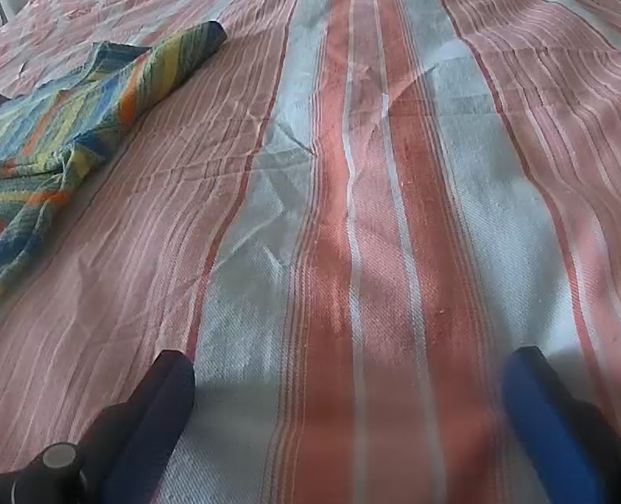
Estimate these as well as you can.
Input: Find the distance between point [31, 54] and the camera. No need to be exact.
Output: 57 cm
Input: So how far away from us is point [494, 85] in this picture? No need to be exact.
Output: 18 cm
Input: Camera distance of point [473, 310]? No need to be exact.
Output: 11 cm
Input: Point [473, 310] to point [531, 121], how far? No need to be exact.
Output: 9 cm
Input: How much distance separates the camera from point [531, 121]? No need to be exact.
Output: 16 cm
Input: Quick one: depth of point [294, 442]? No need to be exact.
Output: 10 cm
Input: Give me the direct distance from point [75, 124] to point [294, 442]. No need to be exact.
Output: 25 cm
